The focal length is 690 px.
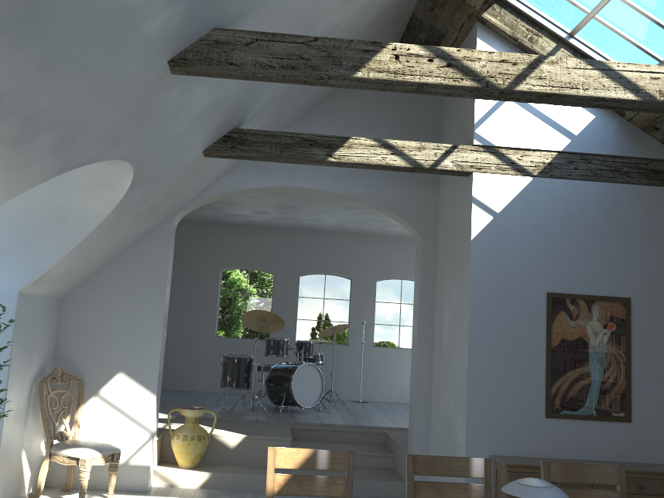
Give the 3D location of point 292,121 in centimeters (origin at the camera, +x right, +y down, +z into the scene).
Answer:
(-42, -133, 713)

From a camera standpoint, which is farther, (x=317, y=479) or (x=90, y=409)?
(x=90, y=409)

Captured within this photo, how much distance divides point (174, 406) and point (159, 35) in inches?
270

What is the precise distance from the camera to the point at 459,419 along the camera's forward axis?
594 centimetres

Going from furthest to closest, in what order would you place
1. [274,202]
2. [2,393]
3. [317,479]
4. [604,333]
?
1. [274,202]
2. [604,333]
3. [2,393]
4. [317,479]

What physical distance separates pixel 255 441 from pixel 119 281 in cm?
229

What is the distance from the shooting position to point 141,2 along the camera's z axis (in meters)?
3.15

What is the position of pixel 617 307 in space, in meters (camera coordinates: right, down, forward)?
(2.45, 0.50, 5.96)

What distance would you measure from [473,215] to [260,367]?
5.43 meters

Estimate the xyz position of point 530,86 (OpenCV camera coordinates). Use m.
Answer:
(1.17, -0.96, 4.04)

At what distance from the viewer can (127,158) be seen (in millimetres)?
4741

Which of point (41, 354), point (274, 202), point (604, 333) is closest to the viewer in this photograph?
point (604, 333)

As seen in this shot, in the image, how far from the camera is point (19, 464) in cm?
597

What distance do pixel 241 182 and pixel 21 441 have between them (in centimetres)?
316

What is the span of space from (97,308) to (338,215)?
4657 millimetres

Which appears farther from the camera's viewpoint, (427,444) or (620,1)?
(427,444)

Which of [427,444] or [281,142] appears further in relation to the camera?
[427,444]

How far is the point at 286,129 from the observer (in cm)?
721

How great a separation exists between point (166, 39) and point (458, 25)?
3602 millimetres

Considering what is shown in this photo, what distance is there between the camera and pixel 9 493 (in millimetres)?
5781

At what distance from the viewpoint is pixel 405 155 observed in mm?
5984

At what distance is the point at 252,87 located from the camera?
209 inches

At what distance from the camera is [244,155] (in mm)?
5870
